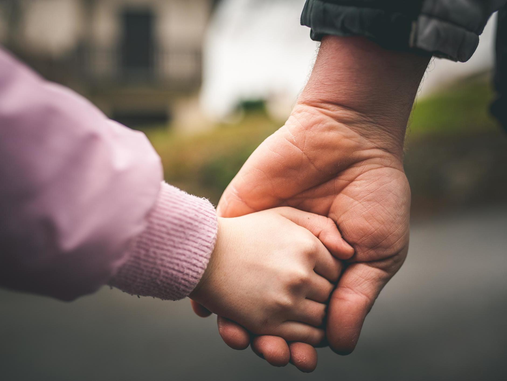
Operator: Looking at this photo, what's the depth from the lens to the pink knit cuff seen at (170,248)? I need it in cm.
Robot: About 27.4 cm
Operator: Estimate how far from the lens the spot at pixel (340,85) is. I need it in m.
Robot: About 0.322 m
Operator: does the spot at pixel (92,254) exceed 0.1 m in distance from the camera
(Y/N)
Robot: Y
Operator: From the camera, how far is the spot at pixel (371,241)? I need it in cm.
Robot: About 33.8 cm
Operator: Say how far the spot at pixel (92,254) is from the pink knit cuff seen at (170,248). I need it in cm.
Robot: About 4.7 cm
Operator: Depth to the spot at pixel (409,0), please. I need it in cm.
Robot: About 27.6 cm
